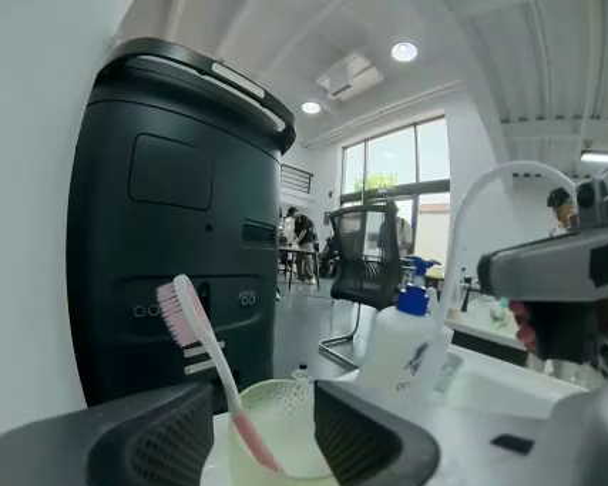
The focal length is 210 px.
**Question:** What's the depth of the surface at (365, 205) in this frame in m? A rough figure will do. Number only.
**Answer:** 1.3

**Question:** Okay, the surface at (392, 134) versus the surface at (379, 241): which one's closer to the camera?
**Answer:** surface at (379, 241)

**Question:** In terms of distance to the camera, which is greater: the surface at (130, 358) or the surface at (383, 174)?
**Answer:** surface at (383, 174)

